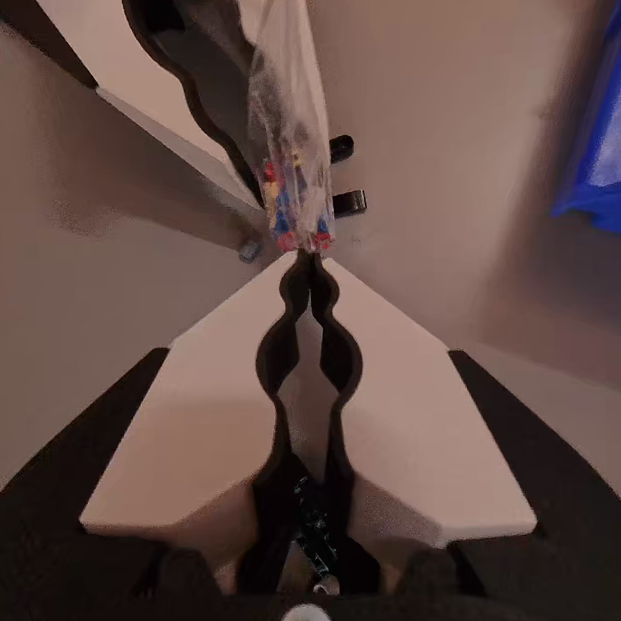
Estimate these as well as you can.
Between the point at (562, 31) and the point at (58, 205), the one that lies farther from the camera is the point at (58, 205).
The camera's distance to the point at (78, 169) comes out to 23.9 cm.
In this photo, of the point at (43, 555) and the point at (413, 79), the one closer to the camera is the point at (43, 555).
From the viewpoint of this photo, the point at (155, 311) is 22.6 cm away.
